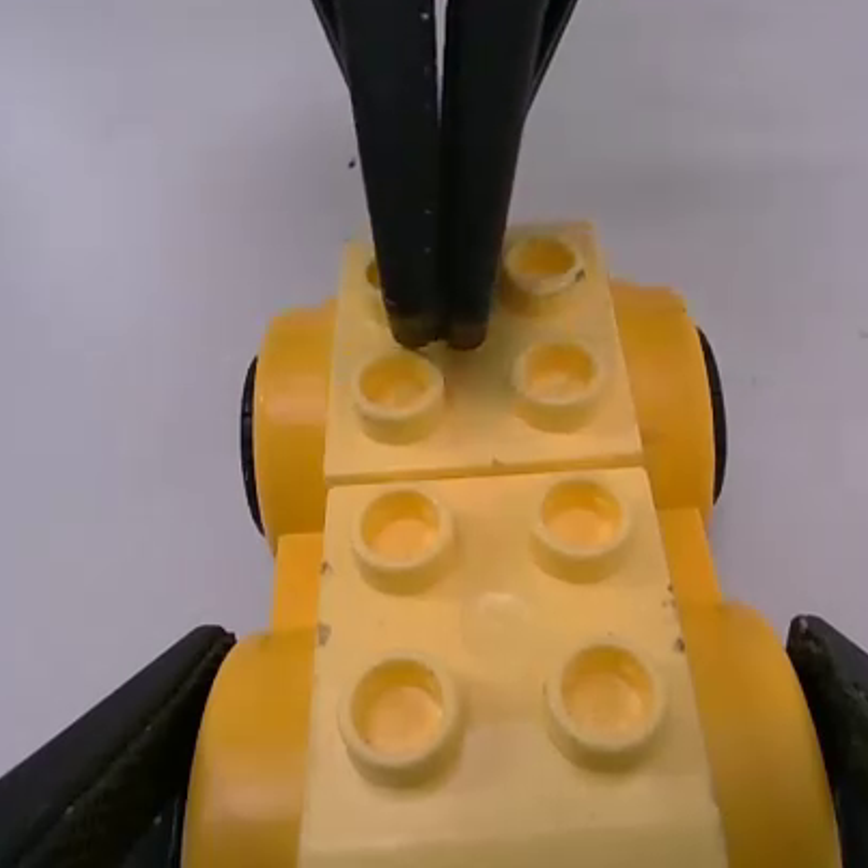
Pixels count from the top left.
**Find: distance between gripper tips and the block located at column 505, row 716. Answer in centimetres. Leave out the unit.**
2.9

